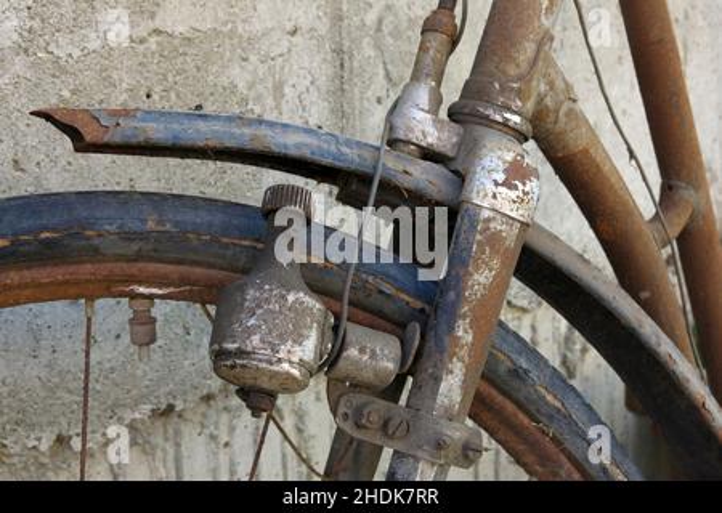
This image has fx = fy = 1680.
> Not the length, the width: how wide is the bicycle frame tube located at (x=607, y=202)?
roughly 0.025 metres
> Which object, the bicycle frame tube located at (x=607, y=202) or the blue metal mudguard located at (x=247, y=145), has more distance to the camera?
the bicycle frame tube
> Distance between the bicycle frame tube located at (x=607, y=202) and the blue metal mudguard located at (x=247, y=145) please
roughly 0.225 metres
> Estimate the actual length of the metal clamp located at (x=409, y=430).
roughly 0.062 metres
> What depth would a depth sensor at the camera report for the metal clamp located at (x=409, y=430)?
roughly 0.691 metres
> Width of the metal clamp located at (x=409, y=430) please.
roughly 0.017 metres
